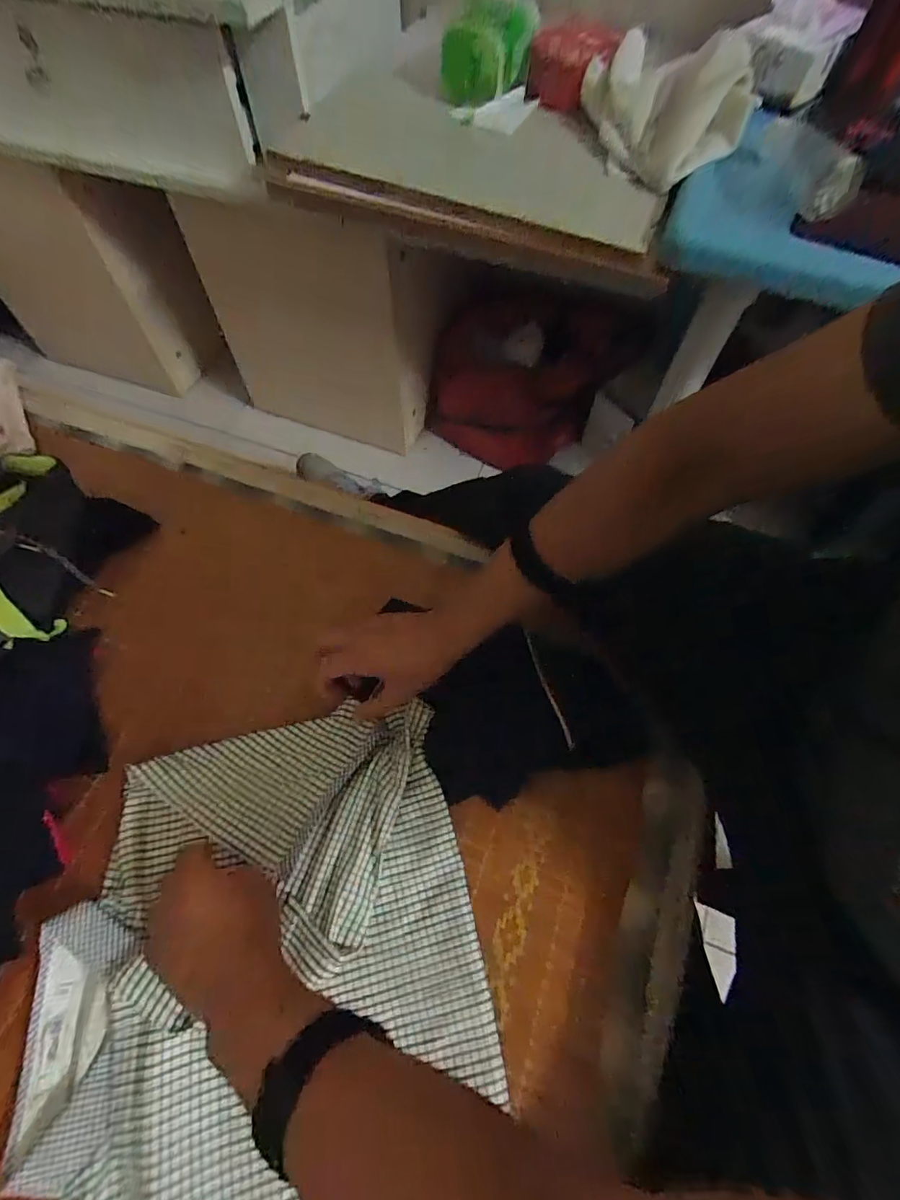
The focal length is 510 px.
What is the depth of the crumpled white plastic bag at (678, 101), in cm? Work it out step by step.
Opposite edges: (580, 104), (755, 104)
Real size ≈ 21.4 cm
Size in pixels = 755 - 580 = 175 px
Distance from the camera = focal length × real size / size in pixels = 510 × 21.4 / 175 = 62.4 cm
